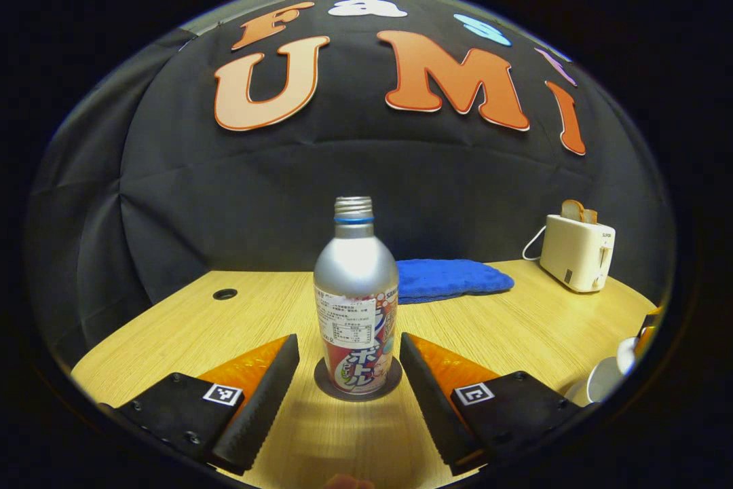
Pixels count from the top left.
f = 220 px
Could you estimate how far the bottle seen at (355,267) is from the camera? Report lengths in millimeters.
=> Estimated at 118 mm.
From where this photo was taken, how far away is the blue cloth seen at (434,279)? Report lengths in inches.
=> About 12.7 in.
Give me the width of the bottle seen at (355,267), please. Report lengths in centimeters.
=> About 5.0 cm across.
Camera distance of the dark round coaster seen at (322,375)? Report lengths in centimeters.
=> 17.1 cm or so.
